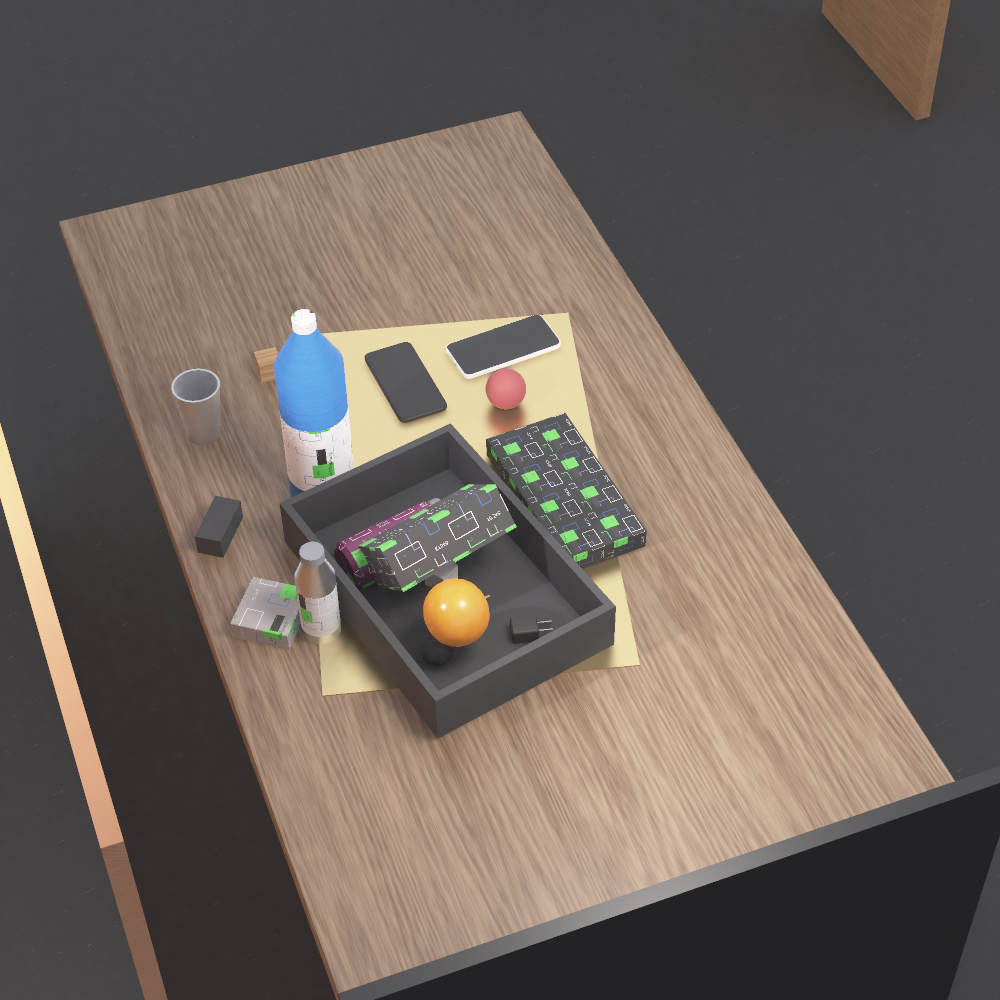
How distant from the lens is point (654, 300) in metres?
3.86

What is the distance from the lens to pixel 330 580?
2.40m

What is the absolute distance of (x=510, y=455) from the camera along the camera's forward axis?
8.687ft

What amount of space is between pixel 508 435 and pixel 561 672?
38.6 cm

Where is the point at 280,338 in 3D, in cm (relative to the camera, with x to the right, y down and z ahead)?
(-31.8, -23.4, 286.0)

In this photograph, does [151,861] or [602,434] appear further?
[151,861]

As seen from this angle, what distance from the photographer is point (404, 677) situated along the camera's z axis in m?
2.39

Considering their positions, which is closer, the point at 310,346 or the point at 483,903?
the point at 483,903

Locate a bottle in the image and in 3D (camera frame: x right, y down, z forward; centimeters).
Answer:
(317,595), at (-22.2, 11.6, 240.5)

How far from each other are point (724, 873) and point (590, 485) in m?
0.66

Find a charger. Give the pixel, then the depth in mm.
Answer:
(527, 628), 2455 mm

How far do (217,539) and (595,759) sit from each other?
0.58m

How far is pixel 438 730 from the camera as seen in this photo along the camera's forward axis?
2.36 meters

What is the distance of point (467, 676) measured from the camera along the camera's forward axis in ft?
7.69

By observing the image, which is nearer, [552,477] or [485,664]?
[485,664]

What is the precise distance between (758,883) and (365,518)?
0.77 metres

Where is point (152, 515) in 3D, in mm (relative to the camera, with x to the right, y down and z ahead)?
(-615, 27, 3490)

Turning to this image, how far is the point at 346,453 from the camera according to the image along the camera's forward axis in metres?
2.57

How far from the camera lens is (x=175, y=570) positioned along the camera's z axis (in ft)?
11.16
